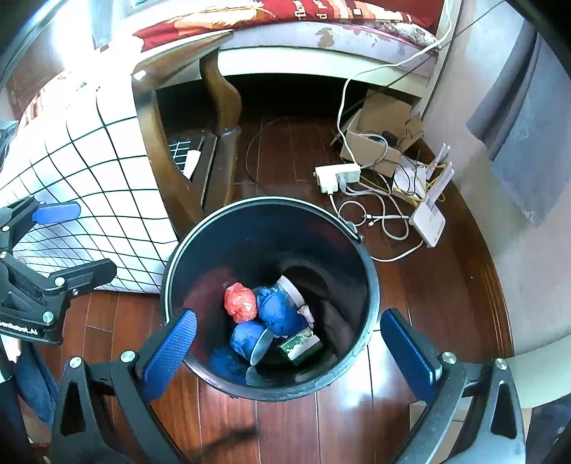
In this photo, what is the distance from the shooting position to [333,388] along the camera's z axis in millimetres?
373

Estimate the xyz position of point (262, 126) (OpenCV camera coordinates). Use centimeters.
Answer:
(-10.5, -49.2, 80.3)

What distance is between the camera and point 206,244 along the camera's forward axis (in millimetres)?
279

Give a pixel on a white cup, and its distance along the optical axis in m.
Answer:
(291, 287), 0.409 m

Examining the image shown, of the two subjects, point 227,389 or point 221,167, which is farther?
point 221,167

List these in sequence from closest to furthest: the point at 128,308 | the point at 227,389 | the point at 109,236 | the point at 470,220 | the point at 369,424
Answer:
the point at 227,389 → the point at 109,236 → the point at 369,424 → the point at 128,308 → the point at 470,220

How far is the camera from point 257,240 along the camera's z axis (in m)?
0.342

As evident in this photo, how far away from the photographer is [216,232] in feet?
0.926

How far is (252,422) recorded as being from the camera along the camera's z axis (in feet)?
1.076

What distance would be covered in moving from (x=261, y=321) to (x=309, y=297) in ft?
0.343

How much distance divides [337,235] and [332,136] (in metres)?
0.671

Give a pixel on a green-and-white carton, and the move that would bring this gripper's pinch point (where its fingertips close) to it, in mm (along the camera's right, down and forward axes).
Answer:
(299, 347), offset (15, 111, 164)

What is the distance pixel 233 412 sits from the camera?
33.7cm

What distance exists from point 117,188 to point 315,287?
0.338 meters

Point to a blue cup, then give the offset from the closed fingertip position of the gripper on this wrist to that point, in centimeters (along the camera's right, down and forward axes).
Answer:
(250, 338), offset (-6.5, 12.1, 21.4)

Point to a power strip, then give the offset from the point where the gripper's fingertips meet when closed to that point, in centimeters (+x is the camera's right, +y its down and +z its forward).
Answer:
(337, 175), offset (14.1, -23.9, 46.6)

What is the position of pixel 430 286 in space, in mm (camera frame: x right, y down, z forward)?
(382, 109, 493)

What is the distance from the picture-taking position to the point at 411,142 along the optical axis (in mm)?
563

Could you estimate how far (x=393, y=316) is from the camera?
9.3 centimetres

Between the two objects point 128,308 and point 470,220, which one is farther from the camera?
point 470,220

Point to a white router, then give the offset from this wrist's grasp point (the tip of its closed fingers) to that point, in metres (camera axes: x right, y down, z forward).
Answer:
[430, 217], offset (0.423, -0.120, 0.423)

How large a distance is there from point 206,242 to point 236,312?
5.81 inches

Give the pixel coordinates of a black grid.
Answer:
[89,178]
